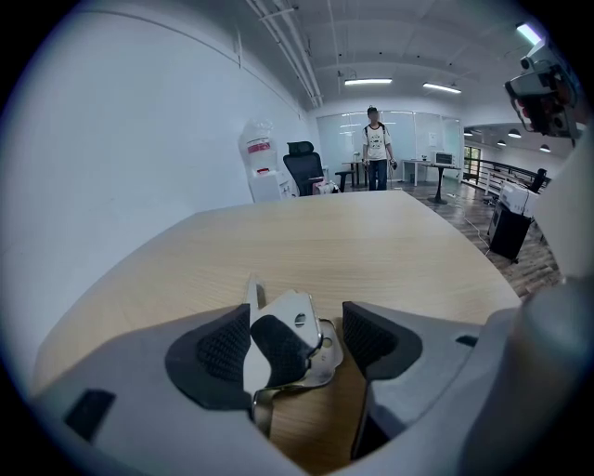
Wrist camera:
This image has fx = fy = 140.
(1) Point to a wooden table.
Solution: <371, 242>
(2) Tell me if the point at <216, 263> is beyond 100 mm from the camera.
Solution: Yep.
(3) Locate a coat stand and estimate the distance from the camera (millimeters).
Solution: No coat stand in this image.
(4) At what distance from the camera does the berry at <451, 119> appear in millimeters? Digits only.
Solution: Not in frame.
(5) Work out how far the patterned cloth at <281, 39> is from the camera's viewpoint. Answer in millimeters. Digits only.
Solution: No patterned cloth in this image.
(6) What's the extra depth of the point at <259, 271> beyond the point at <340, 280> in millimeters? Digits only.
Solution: 37
